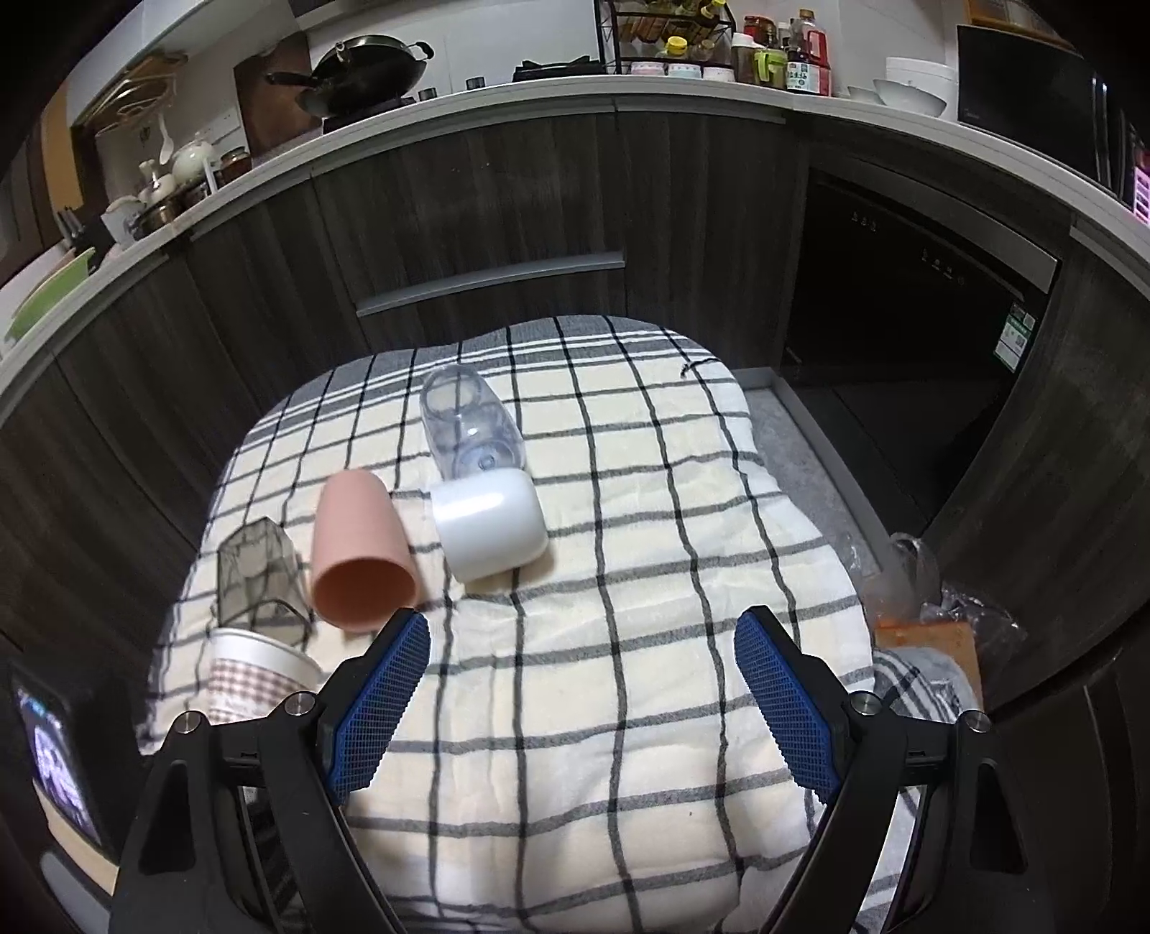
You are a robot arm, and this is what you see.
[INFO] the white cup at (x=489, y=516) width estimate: 6.4 centimeters.
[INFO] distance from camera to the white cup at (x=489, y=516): 26.2 centimeters.
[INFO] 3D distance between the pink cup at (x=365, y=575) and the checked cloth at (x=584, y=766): 19.3 centimeters.
